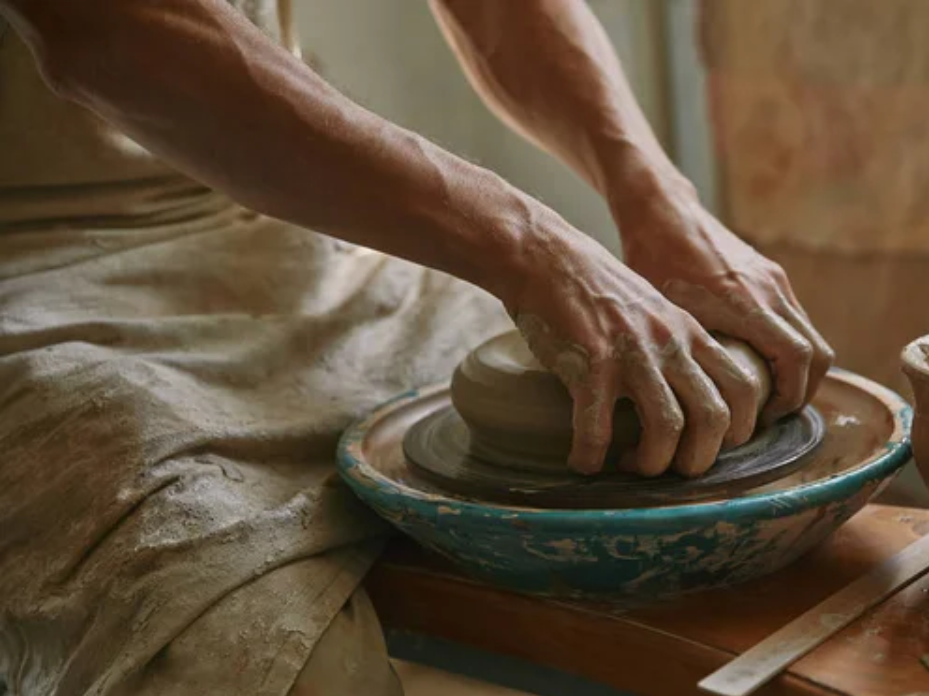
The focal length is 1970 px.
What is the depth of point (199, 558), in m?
1.159
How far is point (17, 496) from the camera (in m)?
1.241
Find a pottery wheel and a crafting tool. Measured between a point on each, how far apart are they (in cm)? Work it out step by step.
Pottery wheel: at (605, 489), depth: about 114.1 cm
Crafting tool: at (830, 616), depth: about 108.9 cm
Difference across the image: about 14.0 cm
Depth difference = 114.1 - 108.9 = 5.2 cm
Distance = sqrt(difference across the image^2 + depth difference^2) = sqrt(14.0^2 + 5.2^2) = 14.9 cm
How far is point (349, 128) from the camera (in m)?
1.168
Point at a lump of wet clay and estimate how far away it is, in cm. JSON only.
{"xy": [545, 406], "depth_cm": 117.9}
